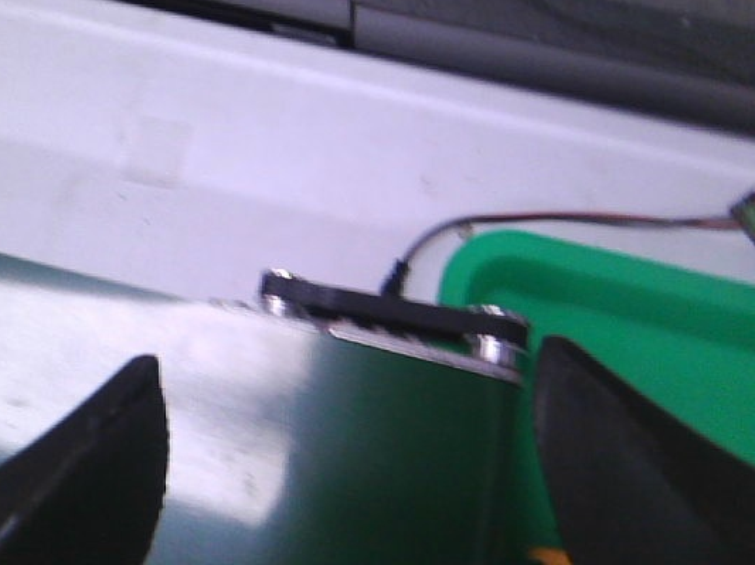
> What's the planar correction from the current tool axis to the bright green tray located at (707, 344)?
right 0.164 m / down 0.099 m
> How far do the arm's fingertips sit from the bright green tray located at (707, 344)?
0.260 m
